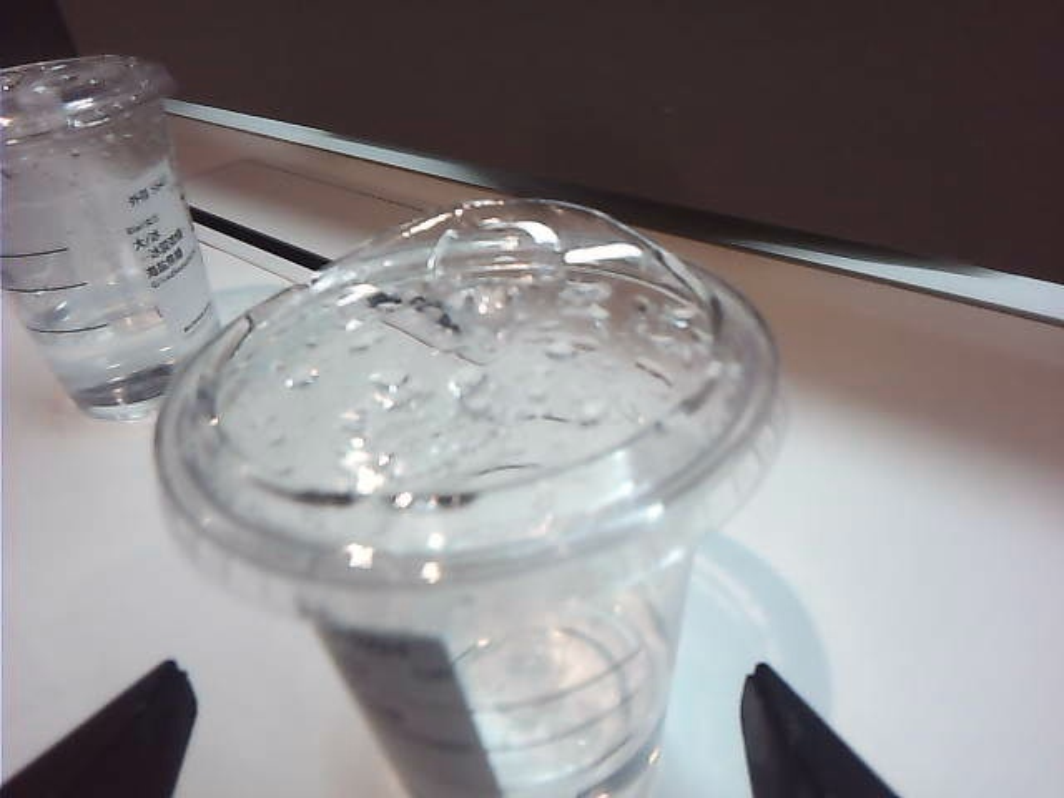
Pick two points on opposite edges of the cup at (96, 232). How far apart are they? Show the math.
Actual span ≈ 14.0 cm
Edges: (62, 61), (133, 418)
Span in pixels = √((133 − 62)² + (418 − 61)²) = 364 px
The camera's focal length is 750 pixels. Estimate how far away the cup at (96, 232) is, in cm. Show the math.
Distance = focal length × actual span ÷ span in pixels = 750 × 14.0 ÷ 364 = 28.8 cm
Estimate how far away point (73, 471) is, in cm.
29.0
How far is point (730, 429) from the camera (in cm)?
26.5
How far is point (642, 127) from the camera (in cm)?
38.8
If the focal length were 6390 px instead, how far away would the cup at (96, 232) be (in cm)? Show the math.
Distance = focal length × actual span ÷ span in pixels = 6390 × 14.0 ÷ 364 = 245.8 cm
